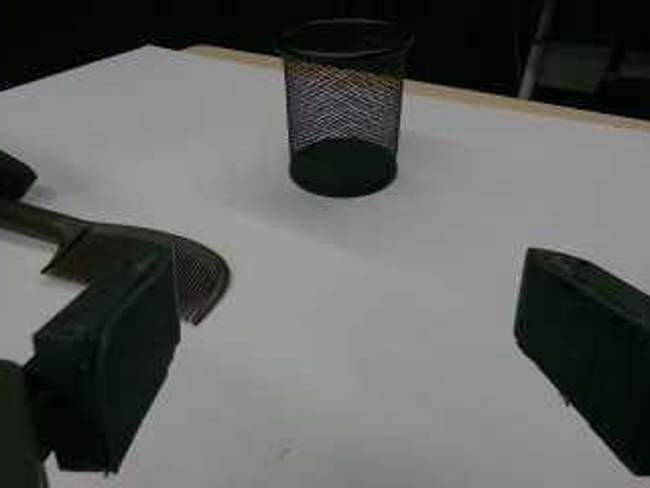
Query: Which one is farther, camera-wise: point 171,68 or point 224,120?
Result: point 171,68
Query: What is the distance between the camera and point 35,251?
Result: around 27.0 centimeters
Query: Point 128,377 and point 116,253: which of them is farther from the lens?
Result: point 116,253
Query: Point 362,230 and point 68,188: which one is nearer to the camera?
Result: point 362,230
